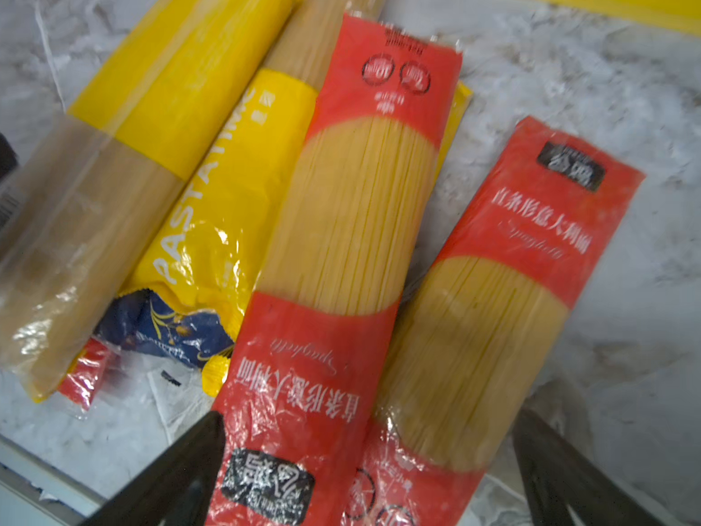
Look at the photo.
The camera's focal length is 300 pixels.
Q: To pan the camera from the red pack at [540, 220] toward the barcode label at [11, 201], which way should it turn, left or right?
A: Left.
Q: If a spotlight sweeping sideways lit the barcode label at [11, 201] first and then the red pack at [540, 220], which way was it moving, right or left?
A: Right.
